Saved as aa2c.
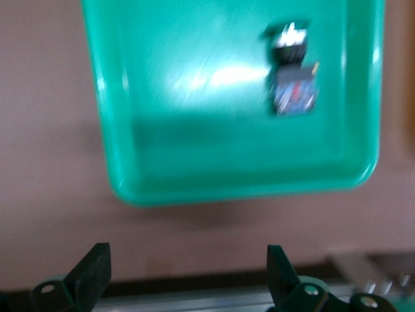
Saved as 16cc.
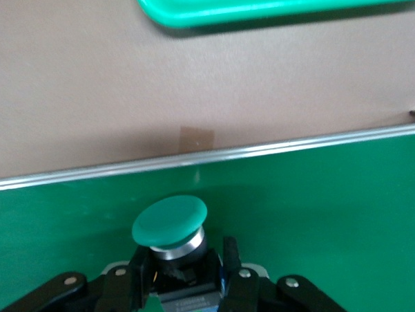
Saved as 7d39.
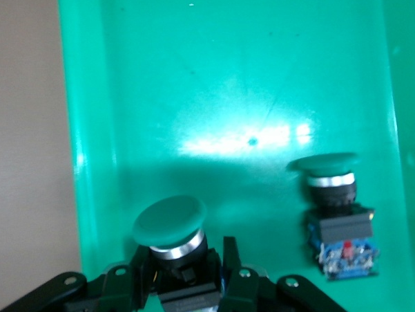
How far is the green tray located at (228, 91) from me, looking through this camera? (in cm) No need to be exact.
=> 20
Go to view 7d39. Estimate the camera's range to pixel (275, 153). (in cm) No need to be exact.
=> 20
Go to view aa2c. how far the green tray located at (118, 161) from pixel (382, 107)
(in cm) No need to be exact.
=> 26
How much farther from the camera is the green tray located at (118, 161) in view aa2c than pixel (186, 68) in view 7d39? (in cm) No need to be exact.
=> 5
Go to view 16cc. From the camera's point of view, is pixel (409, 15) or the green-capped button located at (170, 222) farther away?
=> pixel (409, 15)
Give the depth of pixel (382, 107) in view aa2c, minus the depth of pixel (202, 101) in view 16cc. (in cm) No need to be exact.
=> 4
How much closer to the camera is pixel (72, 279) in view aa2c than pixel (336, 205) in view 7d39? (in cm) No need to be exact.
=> 6
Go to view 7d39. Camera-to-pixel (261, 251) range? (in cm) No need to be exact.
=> 20
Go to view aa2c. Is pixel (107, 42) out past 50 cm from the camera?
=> No
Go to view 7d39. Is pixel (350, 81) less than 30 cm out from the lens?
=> Yes
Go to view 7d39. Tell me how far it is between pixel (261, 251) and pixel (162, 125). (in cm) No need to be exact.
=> 12
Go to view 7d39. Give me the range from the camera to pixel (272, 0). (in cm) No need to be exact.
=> 20
